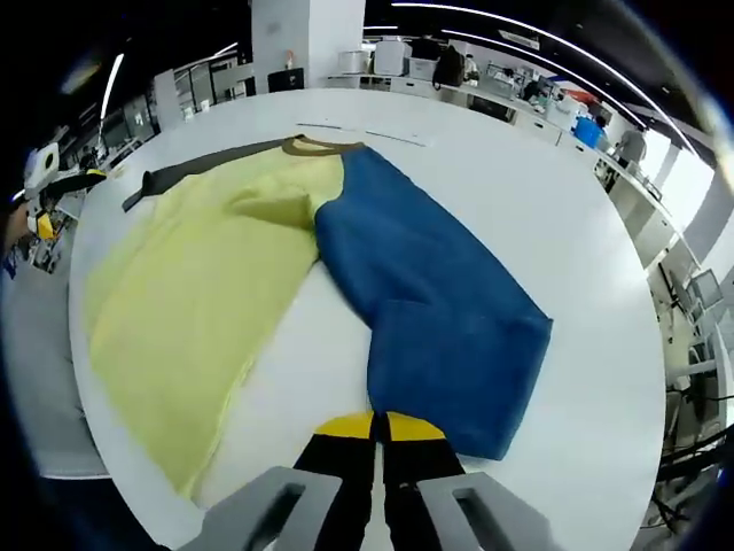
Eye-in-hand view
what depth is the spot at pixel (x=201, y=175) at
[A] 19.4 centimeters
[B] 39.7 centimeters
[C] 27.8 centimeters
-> [C]
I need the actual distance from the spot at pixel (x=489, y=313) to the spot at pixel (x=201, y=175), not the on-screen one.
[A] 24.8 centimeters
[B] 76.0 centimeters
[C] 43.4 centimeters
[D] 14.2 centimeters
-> [C]
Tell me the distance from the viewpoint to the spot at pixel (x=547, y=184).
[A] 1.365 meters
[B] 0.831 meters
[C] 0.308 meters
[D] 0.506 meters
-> [C]
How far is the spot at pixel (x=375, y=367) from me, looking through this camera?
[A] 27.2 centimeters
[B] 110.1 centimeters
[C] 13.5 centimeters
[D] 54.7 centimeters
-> [C]
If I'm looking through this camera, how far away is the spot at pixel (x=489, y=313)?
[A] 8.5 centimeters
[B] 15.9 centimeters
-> [B]
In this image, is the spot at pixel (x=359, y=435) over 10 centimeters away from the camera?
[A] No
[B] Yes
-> [A]
